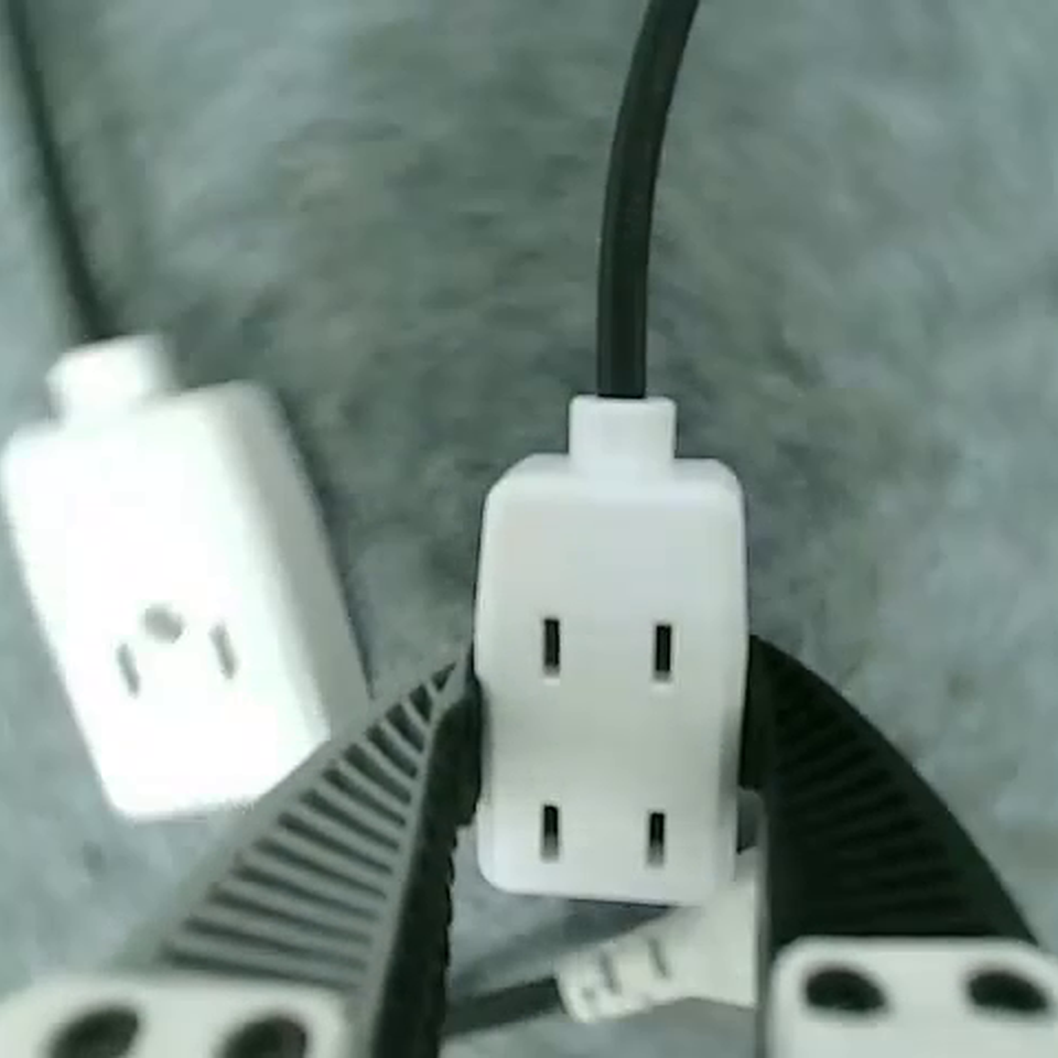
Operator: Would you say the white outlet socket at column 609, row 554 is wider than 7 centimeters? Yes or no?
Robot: no
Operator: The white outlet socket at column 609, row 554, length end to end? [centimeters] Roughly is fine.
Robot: Roughly 6 centimeters.
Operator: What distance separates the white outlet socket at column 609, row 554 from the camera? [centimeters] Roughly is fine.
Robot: Around 11 centimeters.
